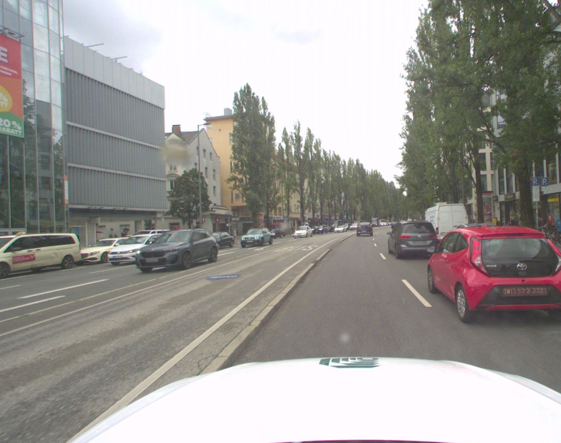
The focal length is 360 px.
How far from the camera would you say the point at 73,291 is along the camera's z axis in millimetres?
11029

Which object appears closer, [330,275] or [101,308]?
[101,308]

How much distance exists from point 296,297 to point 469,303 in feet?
12.0

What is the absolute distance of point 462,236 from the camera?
558 cm

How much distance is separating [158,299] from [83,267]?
14.8 meters

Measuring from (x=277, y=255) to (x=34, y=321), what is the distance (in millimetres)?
11205

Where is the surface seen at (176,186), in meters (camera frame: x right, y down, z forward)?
(-14.67, -5.20, 57.42)

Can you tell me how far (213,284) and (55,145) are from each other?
30.1 metres

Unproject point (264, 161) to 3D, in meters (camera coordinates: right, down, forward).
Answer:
(-2.07, -9.77, 61.38)

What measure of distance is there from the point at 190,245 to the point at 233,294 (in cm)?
854

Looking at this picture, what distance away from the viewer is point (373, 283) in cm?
878

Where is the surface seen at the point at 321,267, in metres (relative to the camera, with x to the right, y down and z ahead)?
(1.50, 1.57, 12.39)

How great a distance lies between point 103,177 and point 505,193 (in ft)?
146

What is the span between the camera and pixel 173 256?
1519cm

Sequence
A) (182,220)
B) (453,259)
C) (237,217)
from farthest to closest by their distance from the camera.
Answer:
1. (237,217)
2. (182,220)
3. (453,259)

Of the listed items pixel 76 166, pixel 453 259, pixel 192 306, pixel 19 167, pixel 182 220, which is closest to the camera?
pixel 453 259

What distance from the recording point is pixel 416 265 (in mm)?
12073

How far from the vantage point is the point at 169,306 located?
6.89 m

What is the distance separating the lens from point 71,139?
1546 inches

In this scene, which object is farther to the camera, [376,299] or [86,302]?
[86,302]

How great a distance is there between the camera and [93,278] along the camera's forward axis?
14123mm

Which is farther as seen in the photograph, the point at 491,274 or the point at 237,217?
the point at 237,217

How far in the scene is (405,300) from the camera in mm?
6642
